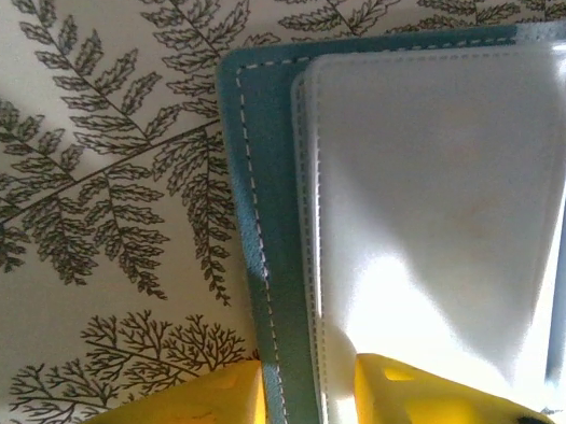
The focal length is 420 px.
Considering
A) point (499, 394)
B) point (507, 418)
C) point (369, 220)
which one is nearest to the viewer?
point (507, 418)

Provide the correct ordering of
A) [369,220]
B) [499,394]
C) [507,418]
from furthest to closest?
1. [499,394]
2. [369,220]
3. [507,418]

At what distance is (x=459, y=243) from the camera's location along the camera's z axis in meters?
0.087

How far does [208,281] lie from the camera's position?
8.6 centimetres

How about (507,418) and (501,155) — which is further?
(501,155)

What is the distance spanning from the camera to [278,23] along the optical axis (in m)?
0.079

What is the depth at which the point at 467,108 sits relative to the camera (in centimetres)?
8.0

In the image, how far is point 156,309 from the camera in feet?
0.277

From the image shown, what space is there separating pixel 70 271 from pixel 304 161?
0.157 ft

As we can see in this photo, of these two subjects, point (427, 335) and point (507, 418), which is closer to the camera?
point (507, 418)

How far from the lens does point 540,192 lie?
88 mm

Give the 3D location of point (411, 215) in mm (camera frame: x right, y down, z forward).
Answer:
(26, 1, 83)

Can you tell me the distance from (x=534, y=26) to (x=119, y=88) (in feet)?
0.268

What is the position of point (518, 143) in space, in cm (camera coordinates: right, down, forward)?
(4.8, -1.4, 8.4)

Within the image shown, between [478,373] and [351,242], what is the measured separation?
0.051 metres

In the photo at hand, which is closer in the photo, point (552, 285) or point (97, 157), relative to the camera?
point (97, 157)

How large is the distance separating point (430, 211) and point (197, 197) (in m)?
0.046

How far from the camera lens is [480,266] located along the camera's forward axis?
0.296 feet

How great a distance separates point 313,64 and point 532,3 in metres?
0.056

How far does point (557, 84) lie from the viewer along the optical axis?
83 mm

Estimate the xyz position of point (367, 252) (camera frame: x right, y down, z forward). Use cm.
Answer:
(1.7, 0.8, 8.4)

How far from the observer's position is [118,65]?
0.074 metres

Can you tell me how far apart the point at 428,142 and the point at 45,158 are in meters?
0.070
